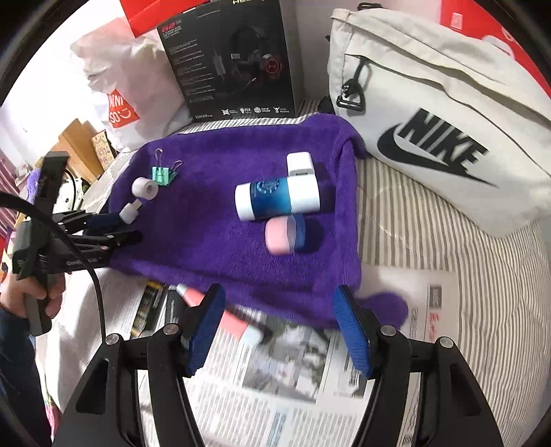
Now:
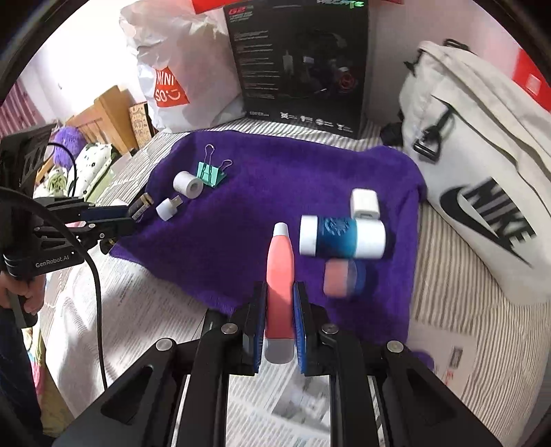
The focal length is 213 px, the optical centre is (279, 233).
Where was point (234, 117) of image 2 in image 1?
[182, 124]
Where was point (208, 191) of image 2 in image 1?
[163, 190]
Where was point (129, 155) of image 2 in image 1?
[96, 181]
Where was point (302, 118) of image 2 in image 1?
[241, 110]
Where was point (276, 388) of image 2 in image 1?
[241, 357]
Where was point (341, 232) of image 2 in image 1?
[272, 189]
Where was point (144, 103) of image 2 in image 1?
[104, 131]
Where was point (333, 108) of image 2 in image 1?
[268, 95]
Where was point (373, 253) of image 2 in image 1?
[310, 205]
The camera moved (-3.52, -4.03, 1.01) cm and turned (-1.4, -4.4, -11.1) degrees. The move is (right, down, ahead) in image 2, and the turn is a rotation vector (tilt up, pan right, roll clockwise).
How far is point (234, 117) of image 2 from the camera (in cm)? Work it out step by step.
Match in image 1: (182, 124)
Lens distortion: too large to triangulate
Depth by eye ~ 35.6 cm
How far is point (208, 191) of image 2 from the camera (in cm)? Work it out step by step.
Match in image 1: (163, 190)
Lens distortion: too large to triangulate
Depth by eye ~ 26.2 cm
